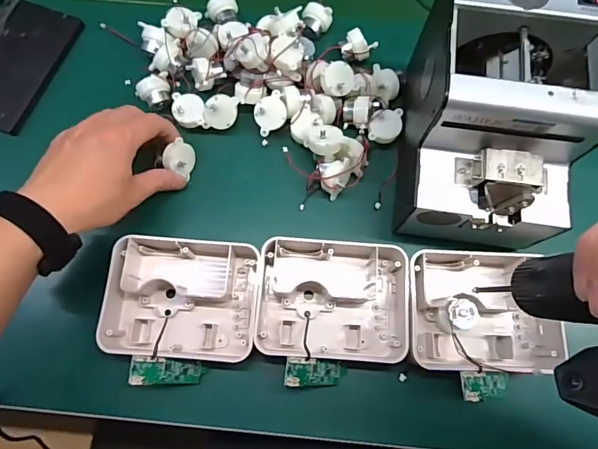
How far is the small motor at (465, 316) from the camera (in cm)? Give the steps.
Opposite edges: (448, 316), (480, 316)
True size ≈ 2.7 cm
Apparent size = 480 - 448 = 32 px
Focal length ≈ 420 px
Depth = focal length × true size / apparent size = 420 × 2.7 / 32 = 35.4 cm
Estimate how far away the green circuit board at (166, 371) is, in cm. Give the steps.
Opposite edges: (129, 370), (206, 370)
True size ≈ 6.4 cm
Apparent size = 206 - 129 = 77 px
Depth = focal length × true size / apparent size = 420 × 6.4 / 77 = 34.9 cm
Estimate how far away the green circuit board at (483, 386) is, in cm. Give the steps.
Opposite edges: (460, 386), (506, 386)
True size ≈ 3.8 cm
Apparent size = 506 - 460 = 46 px
Depth = focal length × true size / apparent size = 420 × 3.8 / 46 = 34.7 cm
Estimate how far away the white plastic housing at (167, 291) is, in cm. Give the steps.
Opposite edges: (103, 298), (256, 298)
True size ≈ 13.5 cm
Apparent size = 256 - 103 = 153 px
Depth = focal length × true size / apparent size = 420 × 13.5 / 153 = 37.1 cm
